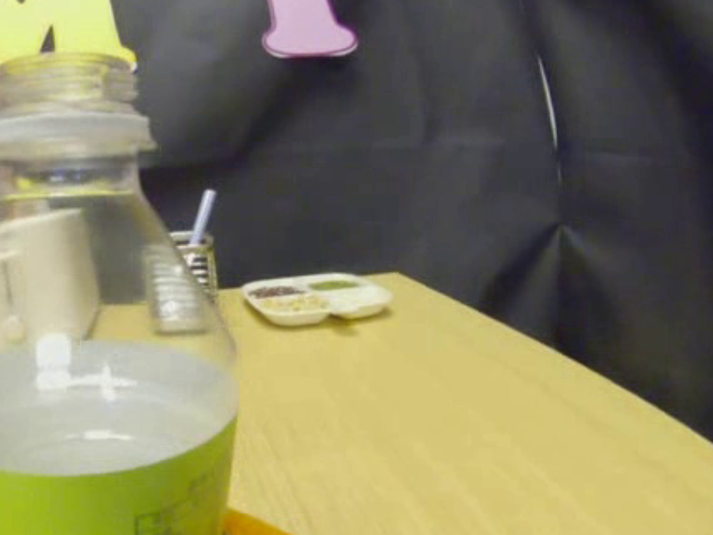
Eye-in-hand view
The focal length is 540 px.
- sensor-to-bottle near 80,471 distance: 71 millimeters
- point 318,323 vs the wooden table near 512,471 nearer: The wooden table near 512,471
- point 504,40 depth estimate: 836 millimeters
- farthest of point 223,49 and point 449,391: Point 223,49
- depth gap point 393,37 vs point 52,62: 730 millimeters
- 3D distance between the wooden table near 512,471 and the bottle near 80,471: 279 millimeters
